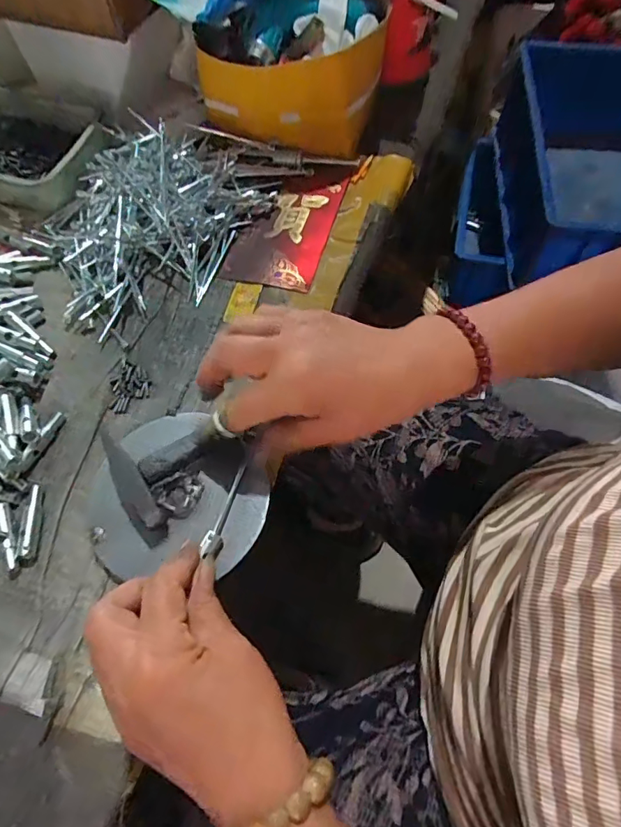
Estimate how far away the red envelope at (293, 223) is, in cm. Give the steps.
Edge pixels: (336, 168), (289, 291)
Real size ≈ 12.6 cm
Size in the image = √((336 − 289)² + (291 − 168)²) = 132 px
Focal length ≈ 480 px
Distance = focal length × real size ÷ size in the image = 480 × 12.6 ÷ 132 = 45.8 cm
